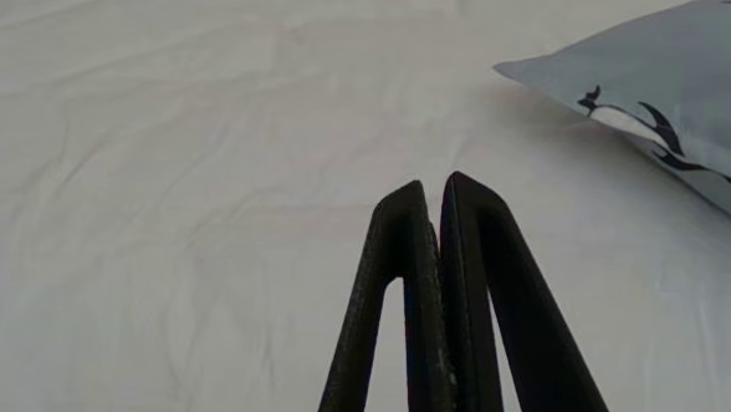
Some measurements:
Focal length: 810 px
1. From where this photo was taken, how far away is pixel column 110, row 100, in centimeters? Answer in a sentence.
Relative to the camera, pixel column 110, row 100 sits at a depth of 60.1cm.
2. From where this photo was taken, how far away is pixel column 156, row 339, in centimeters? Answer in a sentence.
Relative to the camera, pixel column 156, row 339 sits at a depth of 43.6cm.
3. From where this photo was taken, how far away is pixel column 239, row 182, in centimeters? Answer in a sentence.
Relative to the camera, pixel column 239, row 182 sits at a depth of 53.5cm.
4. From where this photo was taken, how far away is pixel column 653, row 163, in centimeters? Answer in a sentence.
Relative to the camera, pixel column 653, row 163 sits at a depth of 57.9cm.
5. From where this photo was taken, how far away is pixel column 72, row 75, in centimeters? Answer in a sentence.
Relative to the camera, pixel column 72, row 75 sits at a depth of 62.2cm.
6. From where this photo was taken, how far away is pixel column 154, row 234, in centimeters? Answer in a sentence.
Relative to the camera, pixel column 154, row 234 sits at a depth of 49.2cm.
